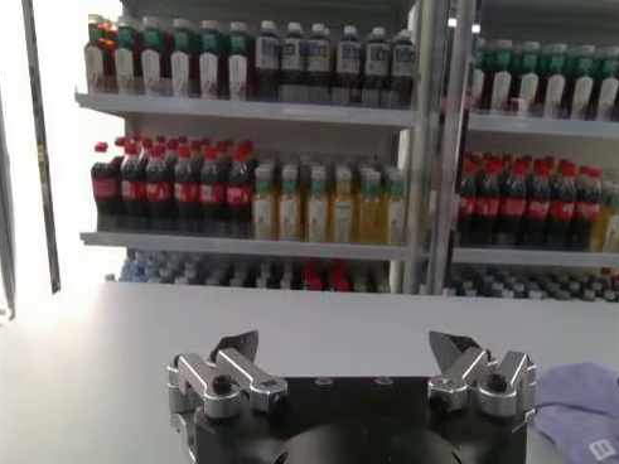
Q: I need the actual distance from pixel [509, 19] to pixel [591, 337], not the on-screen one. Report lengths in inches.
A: About 45.4 inches.
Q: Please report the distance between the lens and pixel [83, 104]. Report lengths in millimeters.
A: About 1096 millimeters.
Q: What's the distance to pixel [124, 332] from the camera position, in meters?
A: About 0.468 meters.
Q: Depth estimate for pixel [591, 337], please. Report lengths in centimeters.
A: About 50.2 centimeters.
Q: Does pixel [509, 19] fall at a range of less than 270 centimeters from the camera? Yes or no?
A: Yes.
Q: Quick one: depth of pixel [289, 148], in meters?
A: About 1.435 meters.
